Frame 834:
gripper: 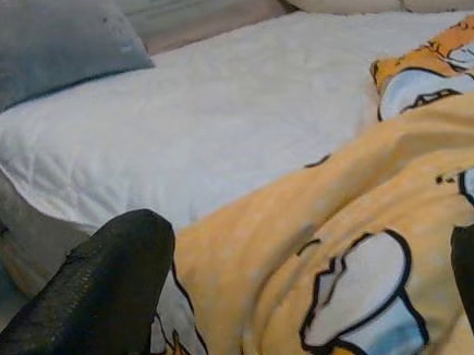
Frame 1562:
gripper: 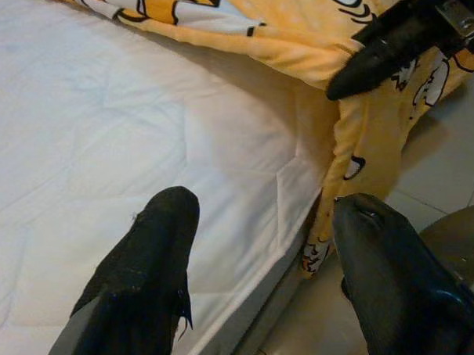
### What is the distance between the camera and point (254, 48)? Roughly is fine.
Depth: 260 millimeters.

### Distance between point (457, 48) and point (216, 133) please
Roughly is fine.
201 millimeters or so.

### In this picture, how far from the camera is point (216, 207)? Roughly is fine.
Close to 296 millimeters.

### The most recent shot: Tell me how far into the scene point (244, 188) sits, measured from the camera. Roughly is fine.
Around 314 millimeters.

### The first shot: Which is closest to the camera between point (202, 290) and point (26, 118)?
point (202, 290)

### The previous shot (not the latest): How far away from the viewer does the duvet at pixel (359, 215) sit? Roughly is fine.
The camera is 394 millimeters from the duvet at pixel (359, 215).

